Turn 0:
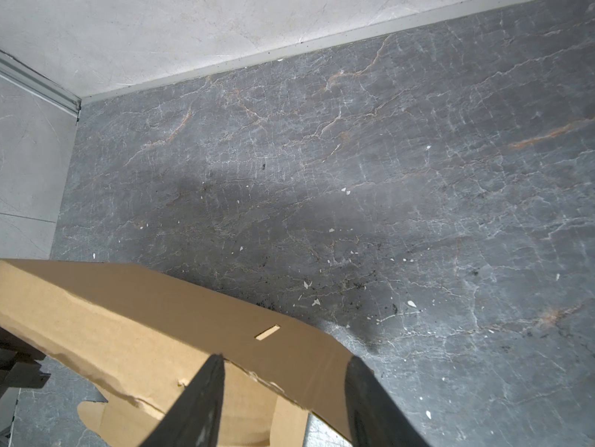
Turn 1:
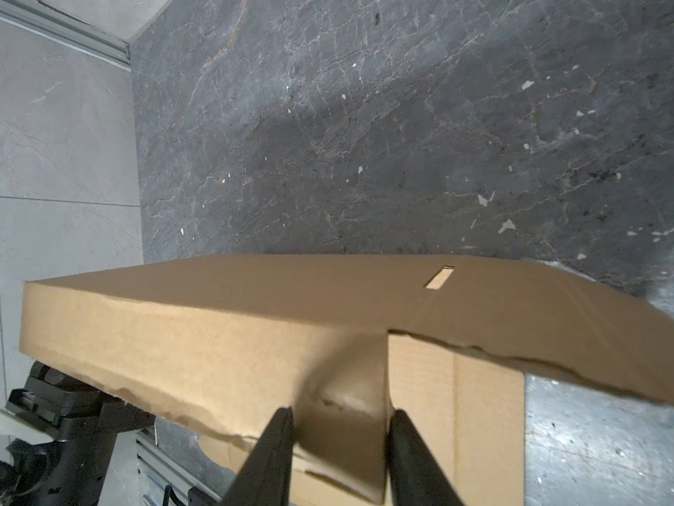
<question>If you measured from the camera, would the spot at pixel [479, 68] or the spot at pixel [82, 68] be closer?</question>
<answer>The spot at pixel [479, 68].</answer>
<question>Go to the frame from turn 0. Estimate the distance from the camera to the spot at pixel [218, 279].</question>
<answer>37.7 cm.</answer>
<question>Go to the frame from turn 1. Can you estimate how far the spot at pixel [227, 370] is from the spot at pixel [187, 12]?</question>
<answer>51.9 cm.</answer>
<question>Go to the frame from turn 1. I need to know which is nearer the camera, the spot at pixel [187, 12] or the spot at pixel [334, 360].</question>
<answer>The spot at pixel [334, 360].</answer>
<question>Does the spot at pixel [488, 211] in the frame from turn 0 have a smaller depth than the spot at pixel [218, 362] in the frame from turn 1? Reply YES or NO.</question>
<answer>NO.</answer>
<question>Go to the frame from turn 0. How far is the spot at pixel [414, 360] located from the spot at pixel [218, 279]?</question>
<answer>27.4 cm.</answer>
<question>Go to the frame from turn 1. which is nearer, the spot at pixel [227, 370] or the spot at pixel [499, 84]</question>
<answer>The spot at pixel [227, 370].</answer>
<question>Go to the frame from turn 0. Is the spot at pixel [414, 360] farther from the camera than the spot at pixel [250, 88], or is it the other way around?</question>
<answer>The spot at pixel [250, 88].</answer>
